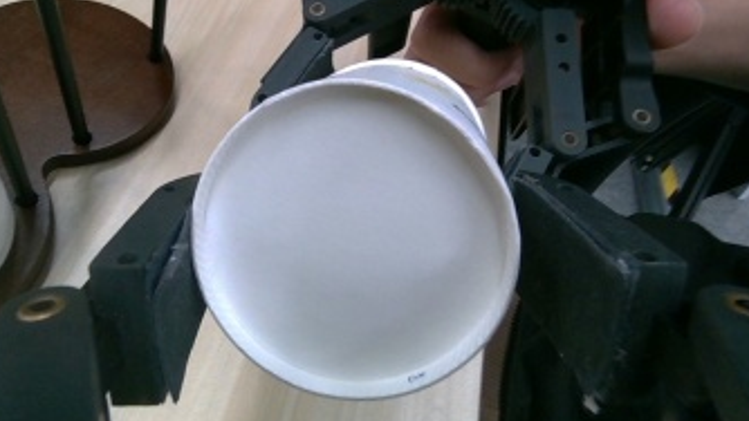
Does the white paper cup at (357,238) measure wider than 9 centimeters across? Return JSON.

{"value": false}

